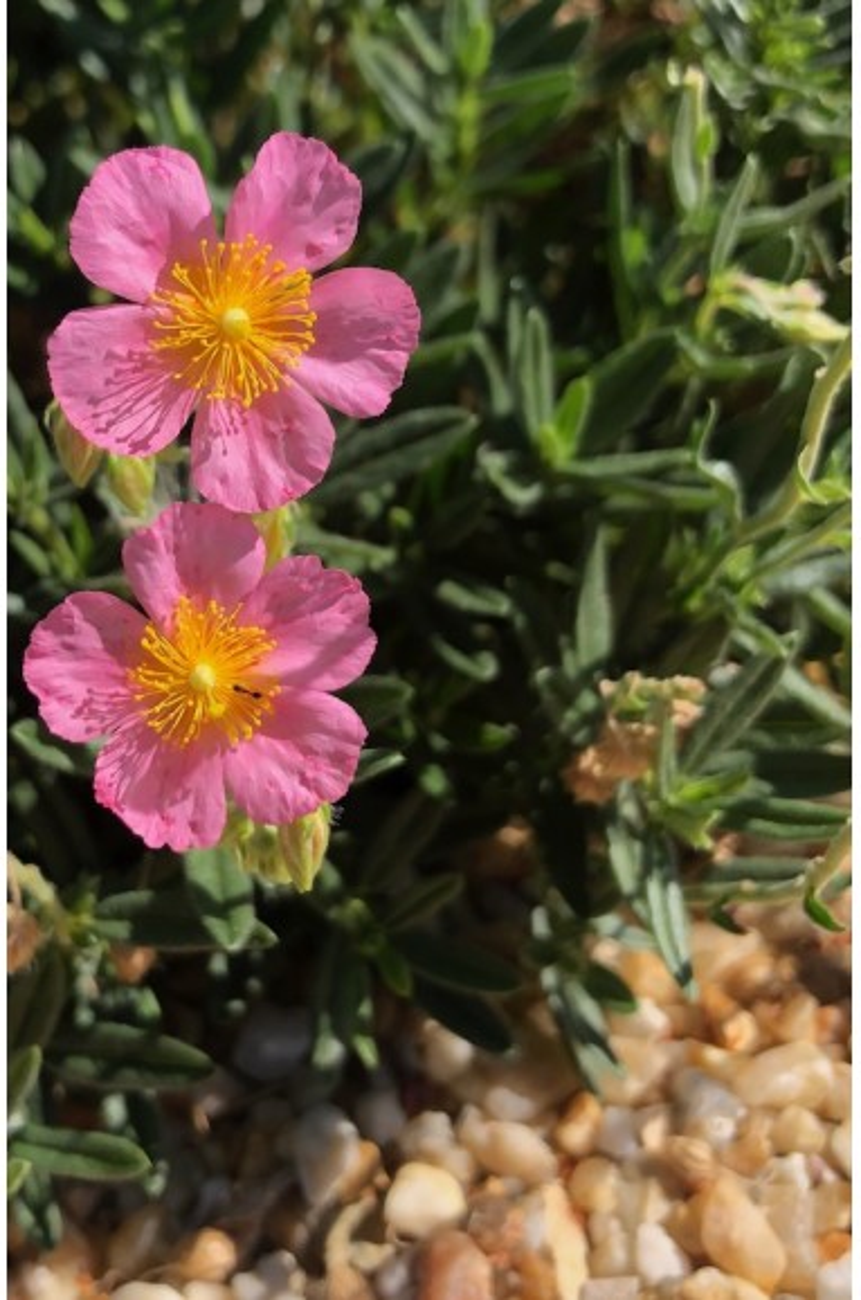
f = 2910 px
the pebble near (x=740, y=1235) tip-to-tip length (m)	0.010
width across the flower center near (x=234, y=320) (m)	0.011
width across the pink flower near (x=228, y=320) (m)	0.027
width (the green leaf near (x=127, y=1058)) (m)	0.005
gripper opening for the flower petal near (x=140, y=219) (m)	0.011
